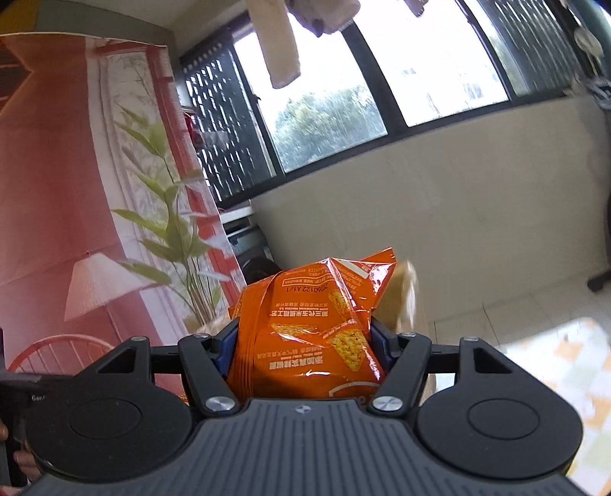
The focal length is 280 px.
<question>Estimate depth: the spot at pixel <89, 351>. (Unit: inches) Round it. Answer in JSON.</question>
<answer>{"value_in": 19}</answer>
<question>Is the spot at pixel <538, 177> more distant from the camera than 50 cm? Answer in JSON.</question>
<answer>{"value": true}</answer>
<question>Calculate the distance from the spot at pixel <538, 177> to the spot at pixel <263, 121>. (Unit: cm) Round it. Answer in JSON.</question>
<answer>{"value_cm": 161}</answer>
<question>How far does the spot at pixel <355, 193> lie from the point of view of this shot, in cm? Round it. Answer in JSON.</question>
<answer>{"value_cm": 142}</answer>
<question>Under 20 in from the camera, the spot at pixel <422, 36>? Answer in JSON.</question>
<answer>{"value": false}</answer>
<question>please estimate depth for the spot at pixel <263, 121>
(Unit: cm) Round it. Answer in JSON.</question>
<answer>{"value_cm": 164}</answer>
